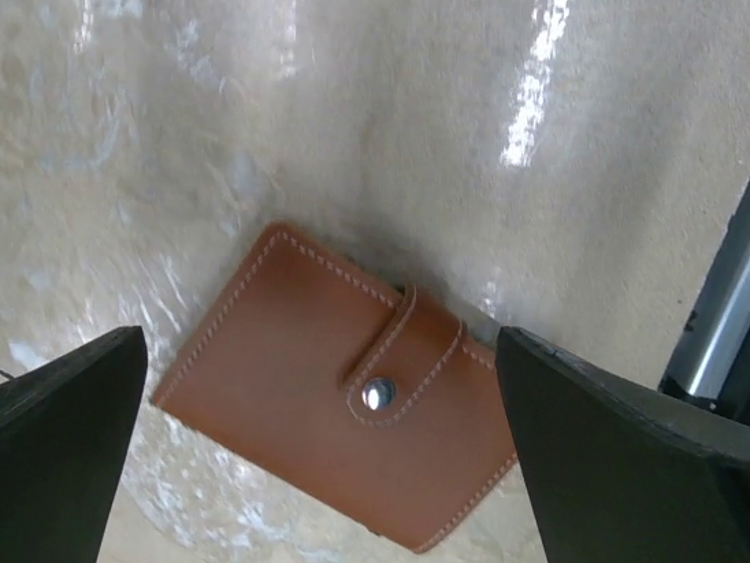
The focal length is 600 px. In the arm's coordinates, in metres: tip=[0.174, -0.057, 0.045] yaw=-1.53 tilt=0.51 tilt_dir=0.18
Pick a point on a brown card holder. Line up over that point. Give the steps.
Brown card holder: at (311, 336)
Where the gripper would land: (327, 313)
Error right in the picture: about -0.004 m
Error up in the picture: about -0.008 m
Picture right, in the arm's axes = (cos(yaw), sin(yaw)) = (cos(-1.53), sin(-1.53)) = (0.041, -0.999)
Picture up, in the arm's axes = (-sin(yaw), cos(yaw)) = (0.999, 0.041)
Move = error right * picture right + error up * picture up = -0.004 * (0.041, -0.999) + (-0.008) * (0.999, 0.041) = (-0.008, 0.004) m
Goal = tip + move = (0.174, -0.057) + (-0.008, 0.004) = (0.166, -0.053) m
Length of the move = sqrt((-0.008)^2 + 0.004^2) = 0.009 m
Already lined up (within 0.02 m)? 0.009 < 0.02, so yes
